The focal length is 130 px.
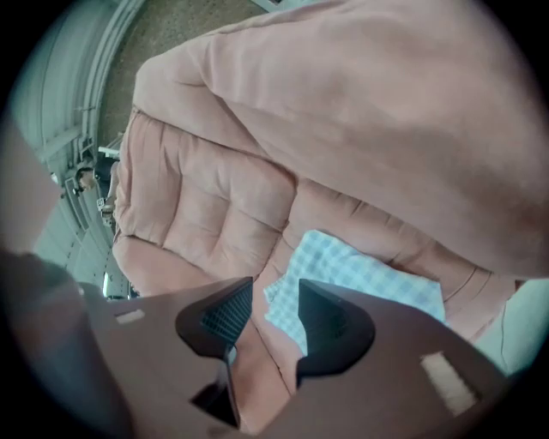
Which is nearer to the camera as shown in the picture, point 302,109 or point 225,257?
point 302,109

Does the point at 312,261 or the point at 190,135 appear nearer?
the point at 312,261

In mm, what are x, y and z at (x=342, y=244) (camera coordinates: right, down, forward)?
(93, 42, 171)

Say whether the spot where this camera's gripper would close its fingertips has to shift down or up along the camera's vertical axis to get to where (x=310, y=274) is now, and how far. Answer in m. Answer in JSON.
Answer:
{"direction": "down", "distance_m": 0.044}

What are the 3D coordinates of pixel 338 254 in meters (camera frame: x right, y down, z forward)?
(0.087, 0.056, 0.170)

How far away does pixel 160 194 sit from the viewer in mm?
262

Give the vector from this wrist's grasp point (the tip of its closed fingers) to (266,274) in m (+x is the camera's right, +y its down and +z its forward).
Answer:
(-0.020, 0.096, 0.198)

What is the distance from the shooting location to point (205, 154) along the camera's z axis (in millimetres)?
234

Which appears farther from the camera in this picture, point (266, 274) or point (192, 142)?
point (266, 274)

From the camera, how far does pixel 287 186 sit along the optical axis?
23.8cm

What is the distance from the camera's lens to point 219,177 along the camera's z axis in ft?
0.825

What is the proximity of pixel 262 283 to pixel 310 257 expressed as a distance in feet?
0.551

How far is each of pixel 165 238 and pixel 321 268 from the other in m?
0.411

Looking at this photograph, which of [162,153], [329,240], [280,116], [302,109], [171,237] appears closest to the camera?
[302,109]

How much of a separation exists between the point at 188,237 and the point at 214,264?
0.332 feet

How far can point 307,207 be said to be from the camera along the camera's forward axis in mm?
229

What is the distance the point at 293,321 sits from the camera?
0.200m

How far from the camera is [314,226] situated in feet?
0.725

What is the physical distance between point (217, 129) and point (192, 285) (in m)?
0.382

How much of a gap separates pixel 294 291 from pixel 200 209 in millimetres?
279

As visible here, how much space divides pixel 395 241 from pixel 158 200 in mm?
473

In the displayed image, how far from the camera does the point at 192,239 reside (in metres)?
0.305

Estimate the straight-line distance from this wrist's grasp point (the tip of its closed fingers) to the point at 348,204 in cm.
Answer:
13.8

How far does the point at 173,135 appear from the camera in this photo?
224mm

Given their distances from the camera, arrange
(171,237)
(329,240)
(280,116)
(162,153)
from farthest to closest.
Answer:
1. (171,237)
2. (162,153)
3. (329,240)
4. (280,116)

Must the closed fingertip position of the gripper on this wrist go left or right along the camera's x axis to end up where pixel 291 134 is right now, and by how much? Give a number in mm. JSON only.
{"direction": "right", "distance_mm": 20}

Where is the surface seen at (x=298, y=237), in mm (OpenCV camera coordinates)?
(44, 46, 257)
